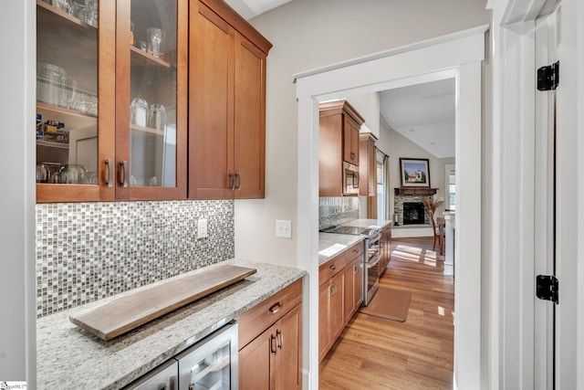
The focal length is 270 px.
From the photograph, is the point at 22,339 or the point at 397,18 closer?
the point at 22,339

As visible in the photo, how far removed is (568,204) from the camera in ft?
3.16

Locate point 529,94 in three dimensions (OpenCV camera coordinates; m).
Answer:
(0.96, -0.40, 1.07)

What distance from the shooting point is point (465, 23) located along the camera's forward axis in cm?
135

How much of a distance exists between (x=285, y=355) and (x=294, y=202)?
0.94 meters

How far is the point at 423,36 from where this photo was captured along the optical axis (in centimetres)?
144

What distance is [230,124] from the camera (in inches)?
64.0

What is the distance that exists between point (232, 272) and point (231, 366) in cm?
51

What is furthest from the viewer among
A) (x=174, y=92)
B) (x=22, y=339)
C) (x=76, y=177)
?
(x=174, y=92)

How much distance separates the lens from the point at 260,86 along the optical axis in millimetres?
1891

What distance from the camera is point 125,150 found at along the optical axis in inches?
43.8

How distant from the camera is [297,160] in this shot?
5.90ft

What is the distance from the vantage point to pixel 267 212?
76.0 inches

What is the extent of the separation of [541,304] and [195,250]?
1.79 metres

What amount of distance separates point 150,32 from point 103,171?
71 cm

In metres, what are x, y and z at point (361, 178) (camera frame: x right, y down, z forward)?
(1.19, -0.28, 4.55)

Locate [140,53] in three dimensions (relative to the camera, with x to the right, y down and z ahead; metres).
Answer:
(-0.68, -0.63, 1.19)

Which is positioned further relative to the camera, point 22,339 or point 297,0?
point 297,0

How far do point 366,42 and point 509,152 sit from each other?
100cm

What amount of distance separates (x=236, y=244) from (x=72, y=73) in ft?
4.70

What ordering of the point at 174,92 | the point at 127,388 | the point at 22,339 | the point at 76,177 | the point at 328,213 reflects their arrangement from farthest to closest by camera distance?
1. the point at 328,213
2. the point at 174,92
3. the point at 76,177
4. the point at 127,388
5. the point at 22,339

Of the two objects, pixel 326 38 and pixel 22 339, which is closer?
pixel 22 339

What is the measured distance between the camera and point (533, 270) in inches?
42.4
